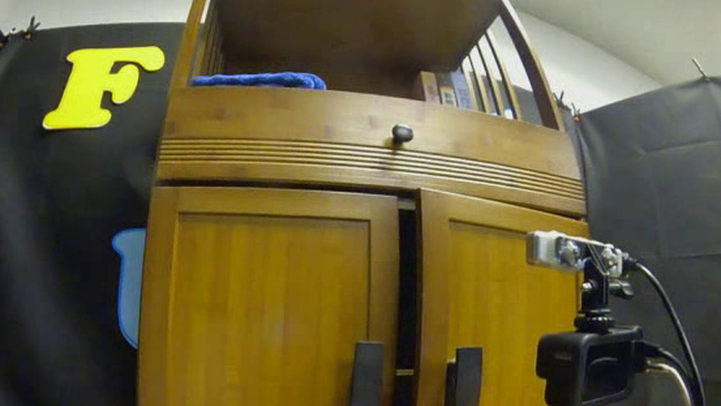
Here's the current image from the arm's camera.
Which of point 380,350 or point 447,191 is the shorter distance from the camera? point 380,350
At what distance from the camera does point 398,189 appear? 19.4 inches
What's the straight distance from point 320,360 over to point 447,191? 10.6 inches
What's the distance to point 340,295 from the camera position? 17.2 inches
